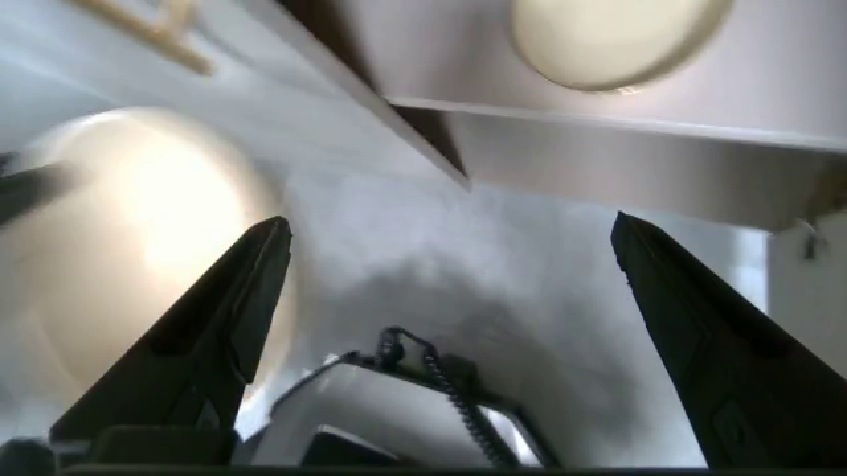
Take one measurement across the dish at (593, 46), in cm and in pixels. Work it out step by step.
True size ≈ 13.5 cm
Edges: (516, 46), (703, 46)
Size in the image = 703 − 516 = 187 px
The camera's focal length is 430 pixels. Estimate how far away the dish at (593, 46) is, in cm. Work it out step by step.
Distance = focal length × true size / size in the image = 430 × 13.5 / 187 = 31.0 cm
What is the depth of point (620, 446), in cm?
72.3
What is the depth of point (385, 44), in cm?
40.7
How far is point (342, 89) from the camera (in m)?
0.34
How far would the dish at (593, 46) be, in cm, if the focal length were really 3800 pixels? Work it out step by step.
Distance = focal length × true size / size in the image = 3800 × 13.5 / 187 = 274.3 cm
